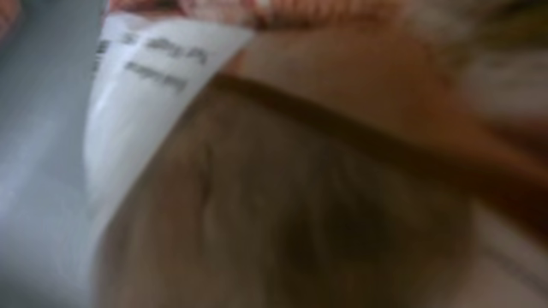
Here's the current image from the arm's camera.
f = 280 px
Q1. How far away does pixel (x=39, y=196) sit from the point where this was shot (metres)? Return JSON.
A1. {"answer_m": 0.10}

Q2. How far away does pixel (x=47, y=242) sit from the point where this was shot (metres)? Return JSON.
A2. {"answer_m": 0.11}

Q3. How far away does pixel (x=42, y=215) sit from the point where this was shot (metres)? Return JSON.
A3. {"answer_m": 0.10}

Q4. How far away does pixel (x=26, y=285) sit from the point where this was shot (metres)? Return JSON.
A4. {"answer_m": 0.11}

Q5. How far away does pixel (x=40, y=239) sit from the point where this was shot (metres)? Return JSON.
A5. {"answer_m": 0.11}

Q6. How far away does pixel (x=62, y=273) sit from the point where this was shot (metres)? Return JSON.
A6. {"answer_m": 0.11}

